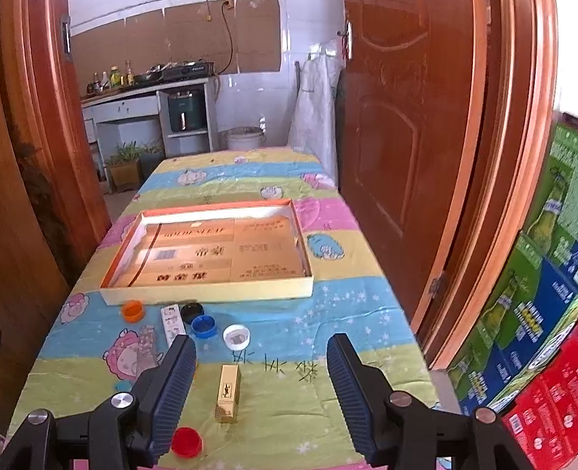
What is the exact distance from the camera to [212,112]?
1964 mm

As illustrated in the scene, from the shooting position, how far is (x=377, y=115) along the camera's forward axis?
101.7 centimetres

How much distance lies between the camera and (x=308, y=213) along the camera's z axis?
0.59 metres

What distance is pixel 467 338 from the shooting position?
728 millimetres

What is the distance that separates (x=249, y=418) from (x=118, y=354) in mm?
182

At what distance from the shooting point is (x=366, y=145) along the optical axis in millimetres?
1162

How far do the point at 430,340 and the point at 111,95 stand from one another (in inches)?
85.65

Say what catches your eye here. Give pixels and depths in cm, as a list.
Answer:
- empty box (208, 295): 37.8 cm

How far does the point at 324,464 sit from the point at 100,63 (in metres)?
2.80

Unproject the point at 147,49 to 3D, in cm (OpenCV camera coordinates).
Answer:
(-107.4, -150.5, 186.8)

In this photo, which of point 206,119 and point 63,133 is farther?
point 206,119

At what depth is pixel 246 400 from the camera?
269 mm

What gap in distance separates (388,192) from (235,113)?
5.391ft

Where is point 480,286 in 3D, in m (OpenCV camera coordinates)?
(0.482, 0.117, 0.637)

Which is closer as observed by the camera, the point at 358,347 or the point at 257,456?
the point at 257,456

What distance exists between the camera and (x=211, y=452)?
0.22m

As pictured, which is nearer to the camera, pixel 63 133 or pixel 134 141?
pixel 63 133

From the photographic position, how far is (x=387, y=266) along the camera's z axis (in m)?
1.08
